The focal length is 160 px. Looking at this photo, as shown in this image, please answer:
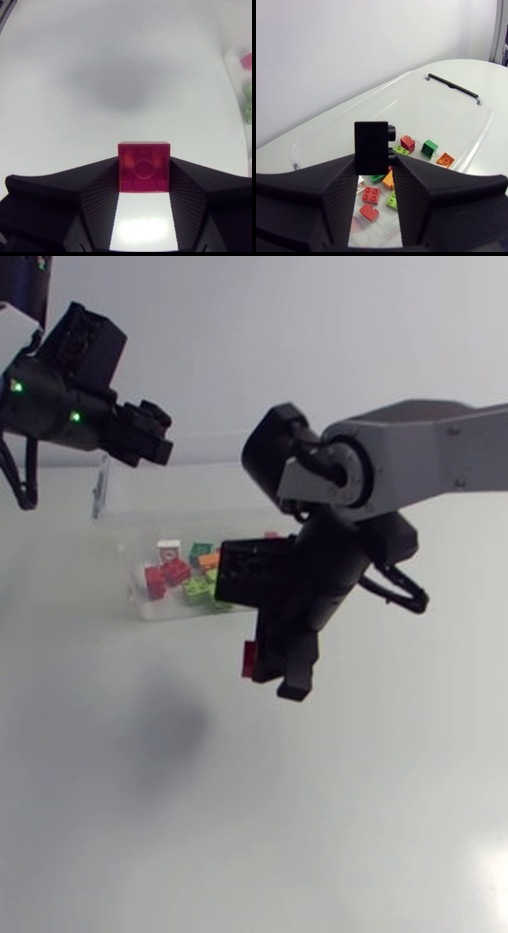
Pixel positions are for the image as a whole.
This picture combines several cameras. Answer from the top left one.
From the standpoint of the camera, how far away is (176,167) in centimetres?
7.4

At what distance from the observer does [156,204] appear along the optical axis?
0.625 feet

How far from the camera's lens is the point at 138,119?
0.203 metres

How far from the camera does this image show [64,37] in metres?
0.221

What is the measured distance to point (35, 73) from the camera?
0.215 metres

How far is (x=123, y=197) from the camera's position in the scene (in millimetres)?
192

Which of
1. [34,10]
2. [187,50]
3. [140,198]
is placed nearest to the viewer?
[140,198]

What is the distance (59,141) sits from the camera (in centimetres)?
20.2

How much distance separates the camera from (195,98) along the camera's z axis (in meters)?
0.205

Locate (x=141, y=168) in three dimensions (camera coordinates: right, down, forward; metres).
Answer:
(0.008, 0.024, 0.089)

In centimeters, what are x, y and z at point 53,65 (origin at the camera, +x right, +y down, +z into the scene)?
(-11.4, -9.0, 21.5)

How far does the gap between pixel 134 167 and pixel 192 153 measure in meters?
0.136

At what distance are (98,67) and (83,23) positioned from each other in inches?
3.86

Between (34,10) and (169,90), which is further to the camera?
(34,10)

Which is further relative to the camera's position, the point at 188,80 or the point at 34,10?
the point at 34,10

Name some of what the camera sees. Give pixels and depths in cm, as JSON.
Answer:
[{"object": "red brick", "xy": [145, 166], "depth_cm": 8.9}]

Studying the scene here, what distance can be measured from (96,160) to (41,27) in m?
0.258

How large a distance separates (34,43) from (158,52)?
0.219 m
